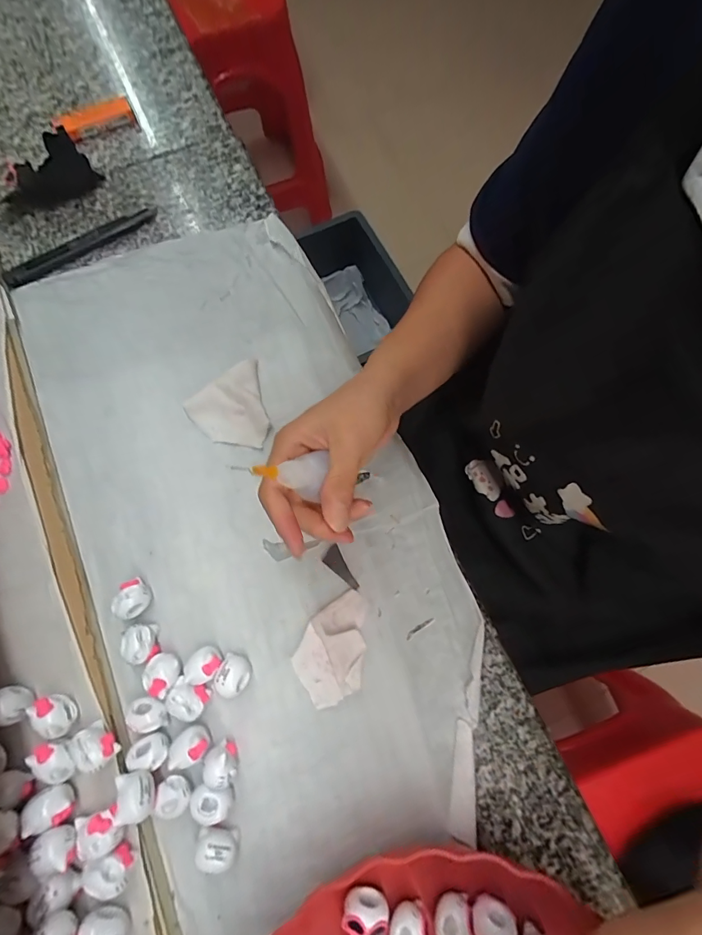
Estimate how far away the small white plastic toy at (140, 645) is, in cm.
28.9
